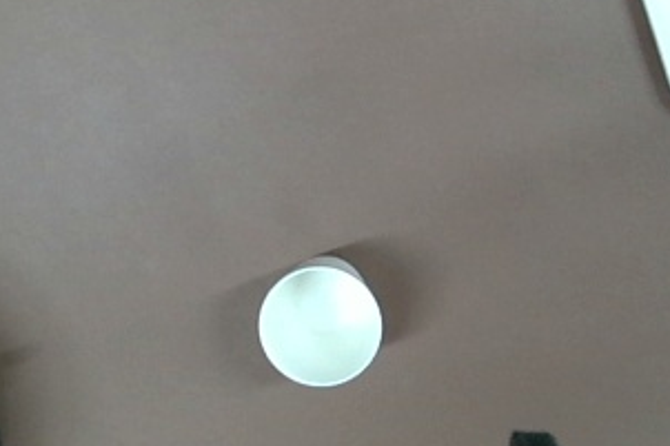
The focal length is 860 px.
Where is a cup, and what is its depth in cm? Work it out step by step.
Pixel: (318, 320)
Edge pixels: (287, 273), (353, 378)
Apparent size = √((353 - 287)² + (378 - 273)²) = 124 px
Actual size ≈ 7.8 cm
Distance = focal length × actual size / apparent size = 860 × 7.8 / 124 = 54.1 cm
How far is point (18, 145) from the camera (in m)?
0.626
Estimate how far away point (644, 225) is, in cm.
60.5
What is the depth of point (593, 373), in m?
0.616
